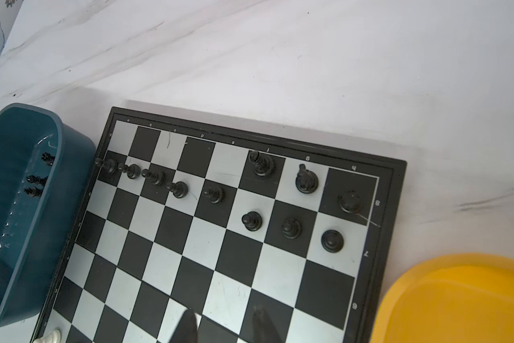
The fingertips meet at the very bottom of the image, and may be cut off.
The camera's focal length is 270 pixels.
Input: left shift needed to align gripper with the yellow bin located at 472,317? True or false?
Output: False
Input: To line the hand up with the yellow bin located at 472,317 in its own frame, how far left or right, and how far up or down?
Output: 16.6 cm right, 7.3 cm down
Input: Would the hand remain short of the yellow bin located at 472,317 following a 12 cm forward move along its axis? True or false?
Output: False
